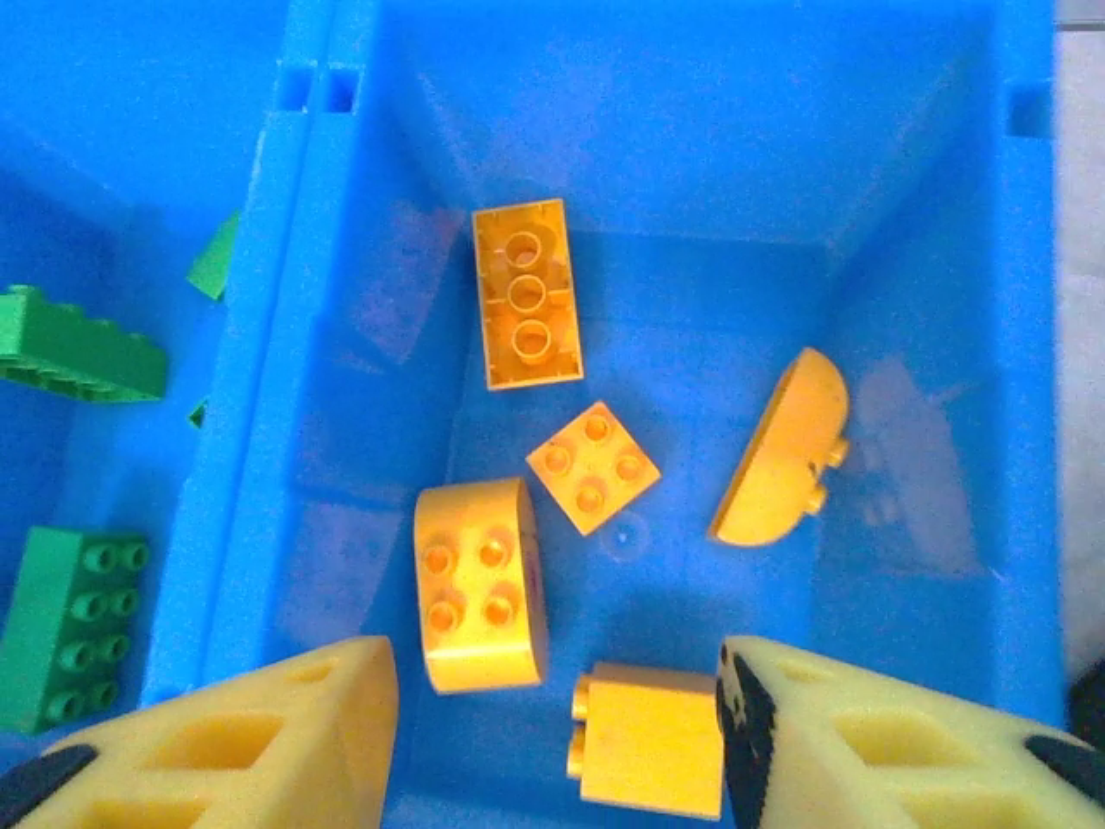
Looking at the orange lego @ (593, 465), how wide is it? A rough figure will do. 0.03 m
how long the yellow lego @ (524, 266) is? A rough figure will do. 0.06 m
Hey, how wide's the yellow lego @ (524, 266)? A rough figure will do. 0.03 m
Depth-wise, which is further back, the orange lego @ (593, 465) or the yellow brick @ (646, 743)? The orange lego
